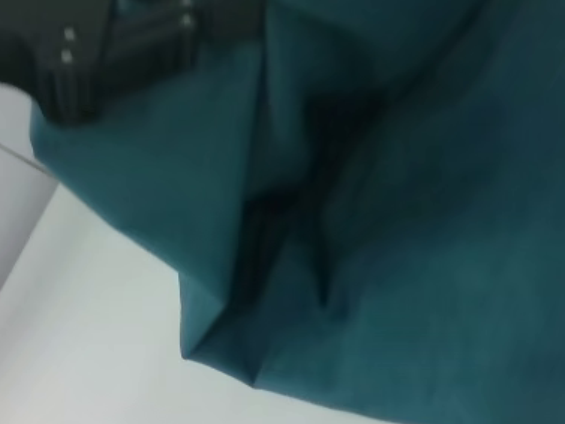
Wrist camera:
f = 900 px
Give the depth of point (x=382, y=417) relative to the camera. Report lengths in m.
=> 0.360 metres.
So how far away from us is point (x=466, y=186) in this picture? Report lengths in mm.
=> 375 millimetres.
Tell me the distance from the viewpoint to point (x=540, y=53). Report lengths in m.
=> 0.365 metres.
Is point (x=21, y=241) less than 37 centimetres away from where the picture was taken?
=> No.
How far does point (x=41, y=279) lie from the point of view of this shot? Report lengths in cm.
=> 78.8 centimetres.
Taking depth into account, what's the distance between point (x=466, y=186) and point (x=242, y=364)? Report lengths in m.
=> 0.135 metres.
